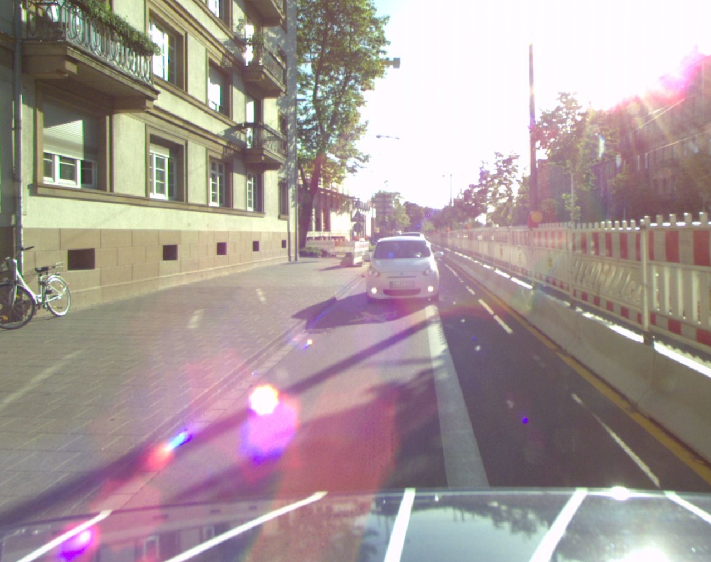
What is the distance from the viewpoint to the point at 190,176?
50.4 ft

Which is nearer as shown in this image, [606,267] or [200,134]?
[606,267]

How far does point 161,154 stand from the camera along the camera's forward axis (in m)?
14.0

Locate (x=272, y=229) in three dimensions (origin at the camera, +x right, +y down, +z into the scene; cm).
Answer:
(-359, -240, 2332)

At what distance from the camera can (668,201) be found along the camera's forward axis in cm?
5280

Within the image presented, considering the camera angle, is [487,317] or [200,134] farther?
[200,134]

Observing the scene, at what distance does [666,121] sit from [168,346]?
64497mm

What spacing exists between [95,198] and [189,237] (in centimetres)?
439

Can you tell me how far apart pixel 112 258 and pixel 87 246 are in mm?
897

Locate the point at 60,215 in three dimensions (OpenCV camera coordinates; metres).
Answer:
(-5.45, -1.27, 10.17)

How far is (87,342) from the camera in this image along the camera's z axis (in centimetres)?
814

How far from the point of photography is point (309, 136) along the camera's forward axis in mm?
32022

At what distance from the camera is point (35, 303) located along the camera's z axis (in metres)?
9.43

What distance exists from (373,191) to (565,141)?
4126 cm

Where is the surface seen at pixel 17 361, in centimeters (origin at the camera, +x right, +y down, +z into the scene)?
(-420, 98, 706)

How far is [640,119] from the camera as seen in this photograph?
6148 cm

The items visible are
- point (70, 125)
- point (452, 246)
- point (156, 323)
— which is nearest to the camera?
point (156, 323)

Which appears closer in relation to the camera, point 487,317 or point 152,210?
point 487,317

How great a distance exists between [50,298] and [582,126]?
14.6 metres

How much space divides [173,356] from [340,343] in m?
2.39

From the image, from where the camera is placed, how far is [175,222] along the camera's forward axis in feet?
47.8

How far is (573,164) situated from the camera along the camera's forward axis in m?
15.1

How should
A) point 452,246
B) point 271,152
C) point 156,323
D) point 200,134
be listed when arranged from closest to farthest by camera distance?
point 156,323, point 200,134, point 271,152, point 452,246
